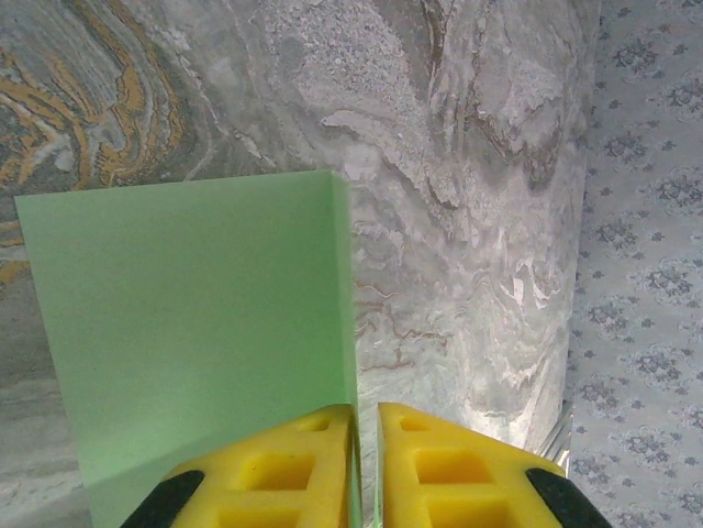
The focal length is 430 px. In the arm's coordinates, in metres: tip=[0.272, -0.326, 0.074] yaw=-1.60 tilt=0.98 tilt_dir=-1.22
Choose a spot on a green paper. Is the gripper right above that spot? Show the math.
Green paper: at (196, 297)
Going straight down, the gripper lands at: (211, 371)
Offset right in the picture ≈ -0.003 m
Offset up in the picture ≈ 0.023 m
Picture right, in the arm's axes = (cos(yaw), sin(yaw)) = (cos(-1.60), sin(-1.60)) = (-0.029, -1.000)
Picture up, in the arm's axes = (-sin(yaw), cos(yaw)) = (1.000, -0.029)
Move = offset right × picture right + offset up × picture up = -0.003 × (-0.029, -1.000) + 0.023 × (1.000, -0.029) = (0.023, 0.002) m
New position = tip + move = (0.272, -0.326) + (0.023, 0.002) = (0.295, -0.324) m
Distance to move = √(0.023² + 0.002²) = 0.023 m
Lined up (within 0.02 m)? 0.023 ≥ 0.02, so no
